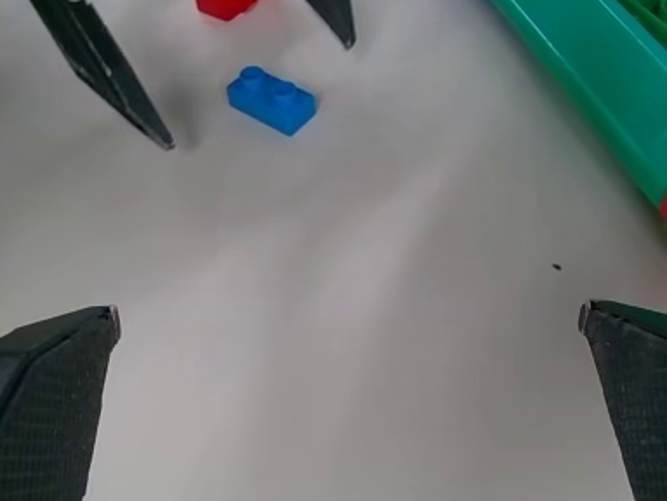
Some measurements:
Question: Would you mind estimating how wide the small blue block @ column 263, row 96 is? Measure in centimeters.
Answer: Maybe 1.7 cm.

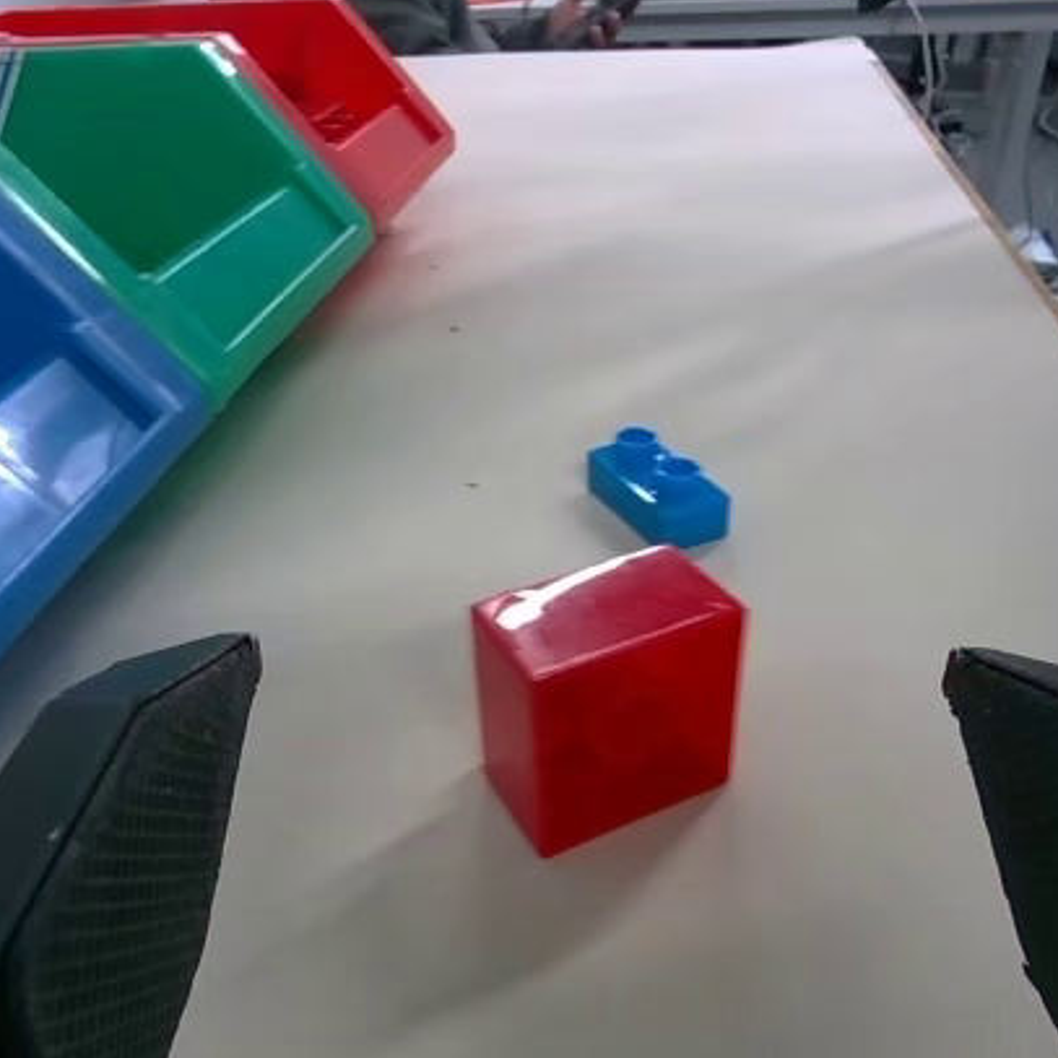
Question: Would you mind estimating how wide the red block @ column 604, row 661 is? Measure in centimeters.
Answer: Maybe 3.8 cm.

